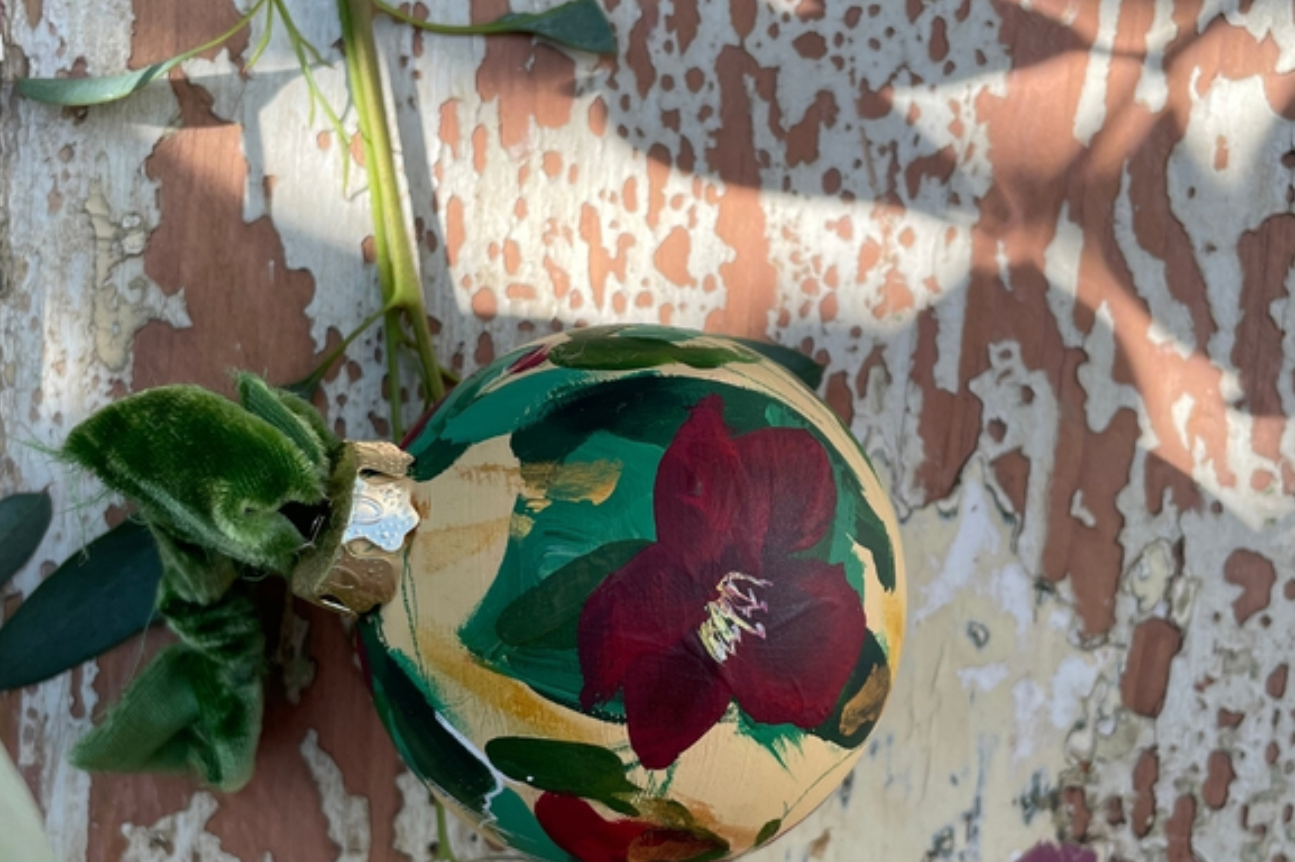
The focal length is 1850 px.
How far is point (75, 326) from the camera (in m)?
0.333
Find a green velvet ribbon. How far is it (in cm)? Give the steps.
Pixel: (209, 557)
Edge pixels: (178, 768), (245, 373)
Span in pixels = sqrt((245 - 178)^2 + (768 - 373)^2) = 401 px
Physical span ≈ 6.1 cm
Depth = focal length * physical span / span in pixels = 1850 * 6.1 / 401 = 28.1 cm
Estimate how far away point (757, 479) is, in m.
0.264
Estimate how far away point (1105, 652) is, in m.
0.352
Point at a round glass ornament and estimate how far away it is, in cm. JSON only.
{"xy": [636, 602], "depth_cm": 26.1}
